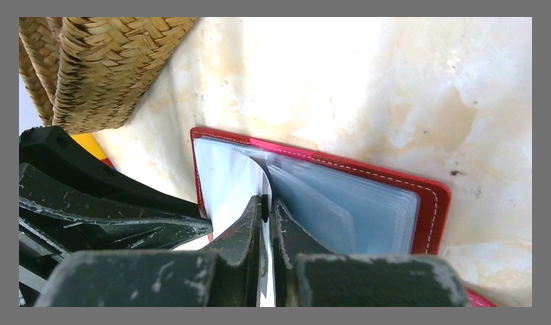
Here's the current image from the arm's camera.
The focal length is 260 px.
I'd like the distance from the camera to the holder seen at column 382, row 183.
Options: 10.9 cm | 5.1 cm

10.9 cm

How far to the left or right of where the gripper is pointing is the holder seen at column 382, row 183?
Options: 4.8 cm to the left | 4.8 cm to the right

4.8 cm to the right

